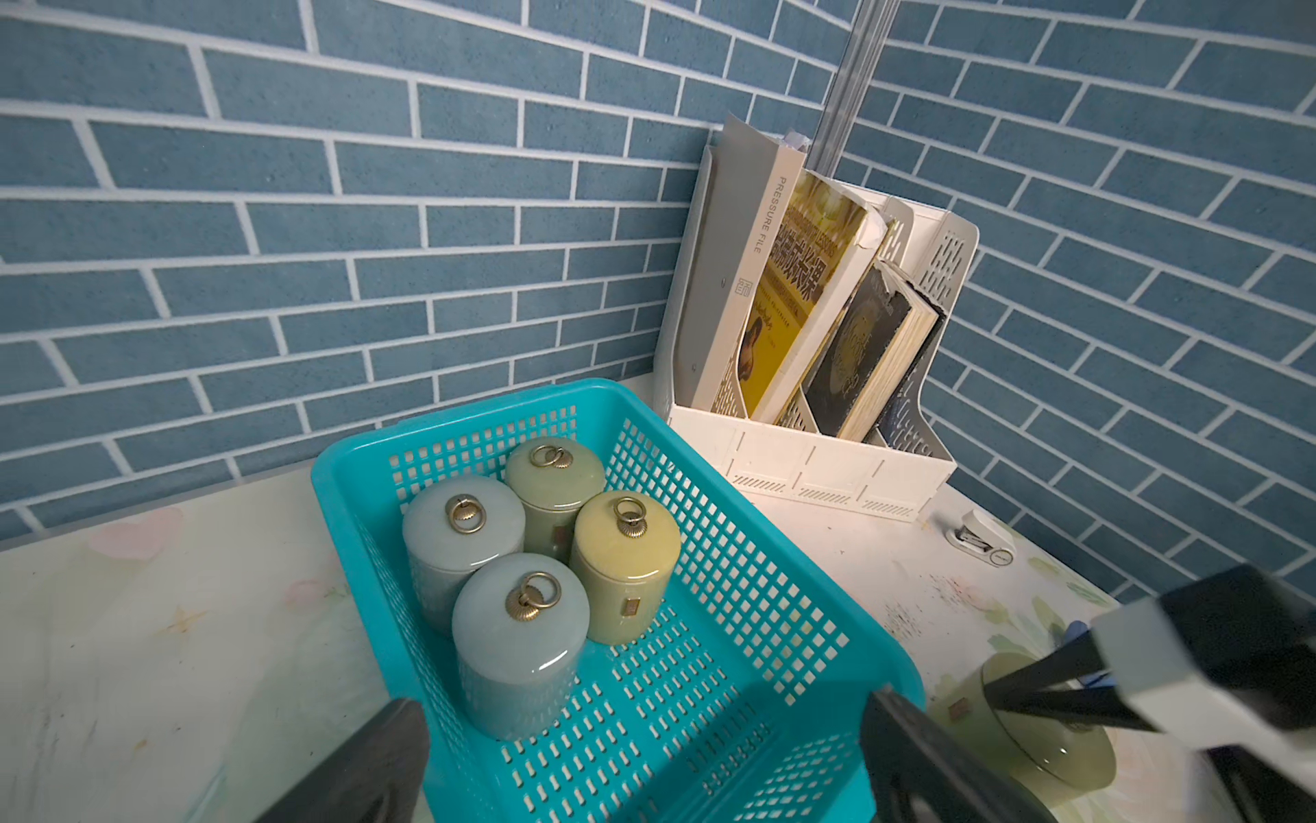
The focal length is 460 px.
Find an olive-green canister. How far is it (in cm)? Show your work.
Position in the image: (555, 470)
Edge pixels: (505, 473), (579, 510)
Size in pixels = √((579 - 505)² + (510 - 473)²) = 83 px
Actual size ≈ 6.4 cm
Depth = focal length · actual size / size in pixels = 460 · 6.4 / 83 = 35.5 cm
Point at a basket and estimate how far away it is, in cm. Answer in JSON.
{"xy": [706, 724], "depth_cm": 34.0}
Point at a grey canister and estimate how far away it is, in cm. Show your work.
Position in the image: (523, 604)
Edge pixels: (455, 646), (582, 646)
Size in pixels = 582 - 455 = 127 px
Actual size ≈ 7.1 cm
Depth = focal length · actual size / size in pixels = 460 · 7.1 / 127 = 25.7 cm
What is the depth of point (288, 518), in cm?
39.4
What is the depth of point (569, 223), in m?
0.498
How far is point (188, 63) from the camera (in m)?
0.281
